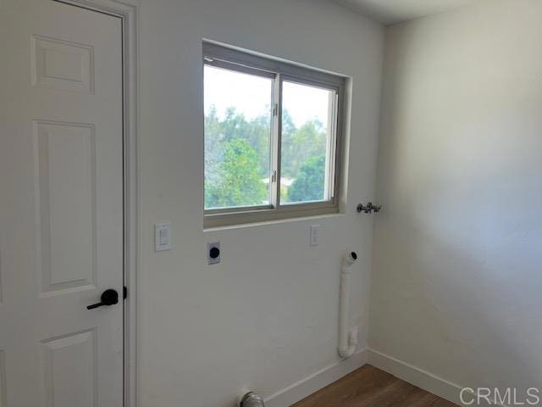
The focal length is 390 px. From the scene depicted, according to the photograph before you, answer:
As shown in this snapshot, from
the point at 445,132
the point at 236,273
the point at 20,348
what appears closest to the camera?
the point at 20,348

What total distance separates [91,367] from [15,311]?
1.28 feet

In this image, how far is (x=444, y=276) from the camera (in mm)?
2543

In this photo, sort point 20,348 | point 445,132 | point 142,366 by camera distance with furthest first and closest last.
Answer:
1. point 445,132
2. point 142,366
3. point 20,348

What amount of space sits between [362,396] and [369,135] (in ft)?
5.74

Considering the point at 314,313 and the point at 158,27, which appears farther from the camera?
the point at 314,313

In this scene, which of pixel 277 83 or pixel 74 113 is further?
pixel 277 83

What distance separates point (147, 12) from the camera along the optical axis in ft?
5.25

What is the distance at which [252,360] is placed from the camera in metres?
2.21

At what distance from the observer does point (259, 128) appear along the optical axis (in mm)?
2174

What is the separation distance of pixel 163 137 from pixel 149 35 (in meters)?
0.42

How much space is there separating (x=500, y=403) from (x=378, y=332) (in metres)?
0.85

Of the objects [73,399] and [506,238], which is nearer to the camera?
[73,399]

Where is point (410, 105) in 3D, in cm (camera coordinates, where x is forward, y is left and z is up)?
(265, -94, 66)

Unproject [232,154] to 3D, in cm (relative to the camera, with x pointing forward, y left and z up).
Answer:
(204, 20, 25)

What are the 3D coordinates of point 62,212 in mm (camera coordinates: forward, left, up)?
(1467, 781, -33)

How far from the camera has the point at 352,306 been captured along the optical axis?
2.80m

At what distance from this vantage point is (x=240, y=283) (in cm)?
207

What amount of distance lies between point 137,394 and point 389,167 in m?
2.08

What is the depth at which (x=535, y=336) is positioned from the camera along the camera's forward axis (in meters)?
2.19

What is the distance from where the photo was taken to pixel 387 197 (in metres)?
2.80

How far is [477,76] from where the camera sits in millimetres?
2326

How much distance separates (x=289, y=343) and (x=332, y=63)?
174 centimetres
